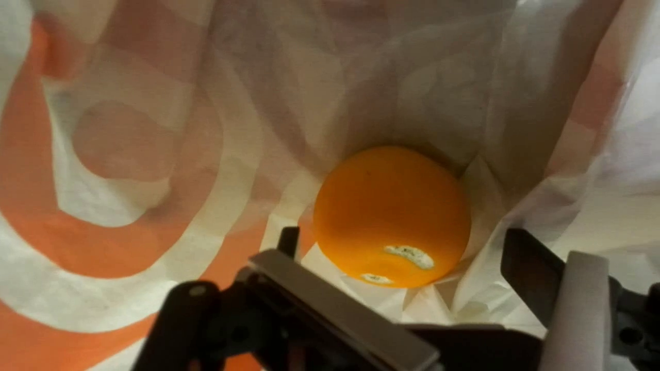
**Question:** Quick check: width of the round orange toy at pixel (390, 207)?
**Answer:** roughly 6.2 cm

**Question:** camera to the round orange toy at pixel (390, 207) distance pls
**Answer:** roughly 14.1 cm

